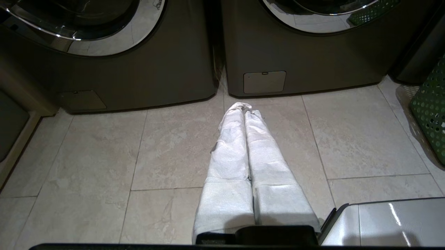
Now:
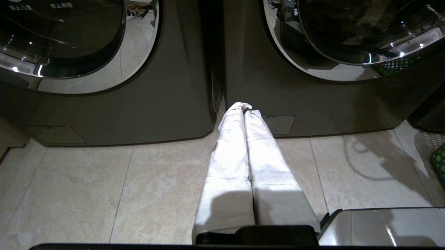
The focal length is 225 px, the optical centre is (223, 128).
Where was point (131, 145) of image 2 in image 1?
[146, 109]
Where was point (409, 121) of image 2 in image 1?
[390, 76]
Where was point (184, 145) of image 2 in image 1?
[191, 106]
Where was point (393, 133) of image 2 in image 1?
[377, 87]
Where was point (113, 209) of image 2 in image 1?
[133, 158]
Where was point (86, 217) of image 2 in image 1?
[111, 165]
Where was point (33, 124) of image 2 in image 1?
[64, 89]
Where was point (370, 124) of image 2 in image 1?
[354, 78]
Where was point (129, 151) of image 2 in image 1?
[144, 114]
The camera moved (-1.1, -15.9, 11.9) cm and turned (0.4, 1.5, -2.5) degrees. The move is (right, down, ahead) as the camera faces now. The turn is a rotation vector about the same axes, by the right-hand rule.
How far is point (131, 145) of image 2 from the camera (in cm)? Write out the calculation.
In image 1: (146, 109)
Lens distortion: small
With the camera's turn undone = (146, 109) rotated by (-0.4, -1.5, 2.5) degrees = (140, 107)
Shift in y = 107 - 145 = -38 px
Pixels from centre = 107 - 128 = -21 px
Depth = (focal length * move down - pixels from centre * move ahead) / shift = (225 * (-15.9) - (-21) * 11.9) / (-38) = (-3577.5 - (-249.9)) / (-38) = -3327.6 / (-38) = 87.6 cm
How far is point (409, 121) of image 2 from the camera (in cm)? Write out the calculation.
In image 1: (390, 76)
Lens distortion: small
With the camera's turn undone = (390, 76) rotated by (-0.4, -1.5, 2.5) degrees = (383, 86)
Shift in y = 86 - 121 = -35 px
Pixels from centre = 86 - 128 = -42 px
Depth = (focal length * move down - pixels from centre * move ahead) / shift = (225 * (-15.9) - (-42) * 11.9) / (-35) = (-3577.5 - (-499.8)) / (-35) = -3077.7 / (-35) = 87.9 cm
